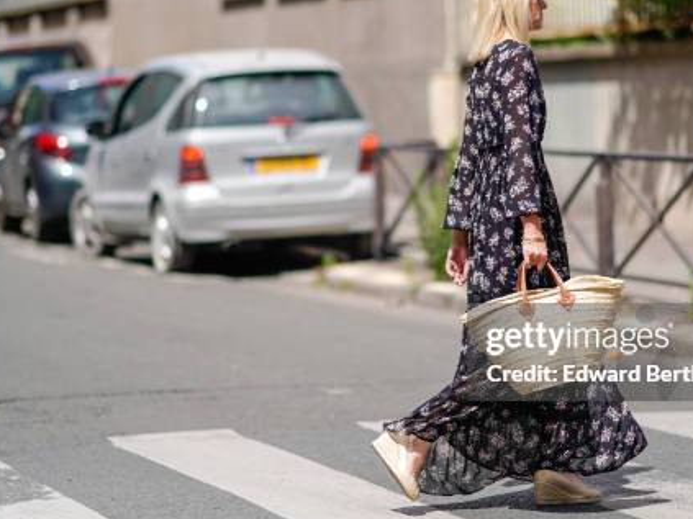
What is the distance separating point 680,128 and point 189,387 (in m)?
8.36

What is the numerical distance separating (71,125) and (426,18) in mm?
5124

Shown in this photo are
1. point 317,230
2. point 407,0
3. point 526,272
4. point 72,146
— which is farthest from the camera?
point 407,0

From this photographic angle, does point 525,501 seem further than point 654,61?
No

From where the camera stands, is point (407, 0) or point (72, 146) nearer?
point (72, 146)

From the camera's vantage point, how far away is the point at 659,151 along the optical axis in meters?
17.9

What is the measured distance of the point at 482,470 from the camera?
7.03 metres

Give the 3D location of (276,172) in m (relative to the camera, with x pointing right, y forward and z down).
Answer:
(-0.56, 16.05, -0.69)

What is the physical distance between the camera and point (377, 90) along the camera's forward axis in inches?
962

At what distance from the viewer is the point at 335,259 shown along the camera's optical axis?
55.7 ft

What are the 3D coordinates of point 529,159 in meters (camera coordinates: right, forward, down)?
(0.62, 6.80, -0.34)

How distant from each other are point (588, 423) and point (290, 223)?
935cm

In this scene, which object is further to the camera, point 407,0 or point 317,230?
point 407,0

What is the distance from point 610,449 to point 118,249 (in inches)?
515

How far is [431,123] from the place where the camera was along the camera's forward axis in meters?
22.7

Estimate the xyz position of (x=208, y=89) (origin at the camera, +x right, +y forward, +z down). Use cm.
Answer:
(-109, 1601, -135)

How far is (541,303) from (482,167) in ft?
1.95

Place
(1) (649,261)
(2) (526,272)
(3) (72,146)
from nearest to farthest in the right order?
(2) (526,272), (1) (649,261), (3) (72,146)

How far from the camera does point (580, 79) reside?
19.2 metres

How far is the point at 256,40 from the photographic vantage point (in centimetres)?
2757

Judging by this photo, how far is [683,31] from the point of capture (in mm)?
17519

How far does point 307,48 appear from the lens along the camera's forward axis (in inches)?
1027

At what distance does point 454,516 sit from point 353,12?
60.3 feet
